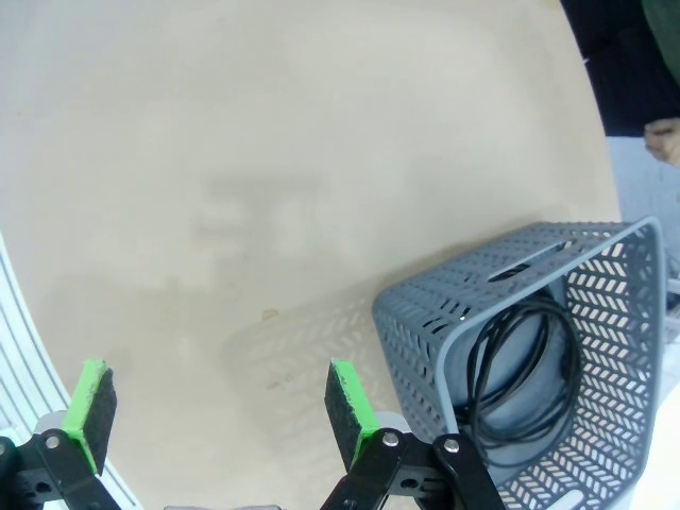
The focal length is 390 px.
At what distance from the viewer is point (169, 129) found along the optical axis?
24.8 centimetres

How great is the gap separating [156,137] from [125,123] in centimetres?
2.6

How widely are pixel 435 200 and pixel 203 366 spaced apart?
21.4 cm

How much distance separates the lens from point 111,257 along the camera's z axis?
24.7 cm

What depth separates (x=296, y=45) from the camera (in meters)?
0.26

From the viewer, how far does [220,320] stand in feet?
0.91

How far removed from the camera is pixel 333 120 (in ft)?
0.92

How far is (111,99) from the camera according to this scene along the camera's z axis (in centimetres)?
22.9

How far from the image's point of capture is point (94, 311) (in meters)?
0.25

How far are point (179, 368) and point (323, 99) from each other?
23.3 centimetres

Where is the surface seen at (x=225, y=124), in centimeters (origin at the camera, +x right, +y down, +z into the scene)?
(-7.8, -10.3, 25.9)

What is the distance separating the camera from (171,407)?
0.906ft

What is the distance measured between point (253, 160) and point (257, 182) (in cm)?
1.6

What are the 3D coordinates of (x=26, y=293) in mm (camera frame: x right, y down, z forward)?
(-233, 20, 227)

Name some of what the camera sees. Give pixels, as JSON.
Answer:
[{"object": "basket", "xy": [425, 330]}]
